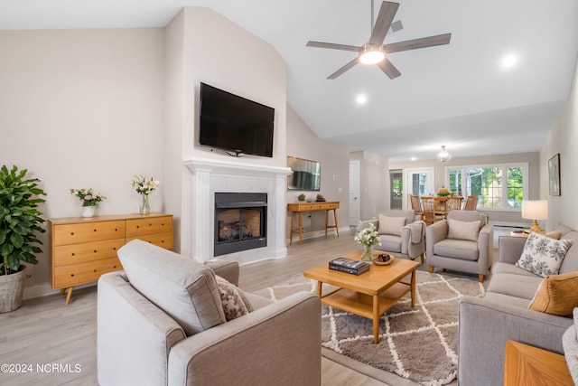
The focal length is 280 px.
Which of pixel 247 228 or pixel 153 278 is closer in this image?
pixel 153 278

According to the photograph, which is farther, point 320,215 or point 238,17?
point 320,215

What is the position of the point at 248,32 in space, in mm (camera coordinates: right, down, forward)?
(-609, -2420, 4215)

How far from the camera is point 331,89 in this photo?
16.9 feet

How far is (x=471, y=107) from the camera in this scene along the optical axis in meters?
4.48

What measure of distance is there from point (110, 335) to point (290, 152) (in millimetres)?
4969

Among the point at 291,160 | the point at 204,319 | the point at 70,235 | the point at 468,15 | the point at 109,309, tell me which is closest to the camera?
the point at 204,319

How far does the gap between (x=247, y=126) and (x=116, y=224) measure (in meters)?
2.11

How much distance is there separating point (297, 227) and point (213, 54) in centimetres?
367

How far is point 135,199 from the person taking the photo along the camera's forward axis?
356 centimetres

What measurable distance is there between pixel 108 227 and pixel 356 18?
403 cm

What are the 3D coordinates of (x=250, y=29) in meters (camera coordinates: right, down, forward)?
(-0.57, -2.44, 4.15)

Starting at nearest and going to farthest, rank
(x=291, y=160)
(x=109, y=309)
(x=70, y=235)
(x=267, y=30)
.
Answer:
1. (x=109, y=309)
2. (x=70, y=235)
3. (x=267, y=30)
4. (x=291, y=160)

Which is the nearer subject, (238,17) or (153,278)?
(153,278)

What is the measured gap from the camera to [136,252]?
1348 millimetres

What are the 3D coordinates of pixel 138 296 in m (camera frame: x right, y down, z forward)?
(-0.65, 0.45, 1.20)

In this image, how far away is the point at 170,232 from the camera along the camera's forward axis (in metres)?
3.37

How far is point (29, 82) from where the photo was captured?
283 cm

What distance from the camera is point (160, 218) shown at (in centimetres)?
328

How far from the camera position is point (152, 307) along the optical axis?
109 cm

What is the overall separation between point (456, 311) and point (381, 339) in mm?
938

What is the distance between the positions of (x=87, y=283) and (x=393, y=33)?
493 cm

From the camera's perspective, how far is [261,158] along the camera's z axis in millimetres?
4395
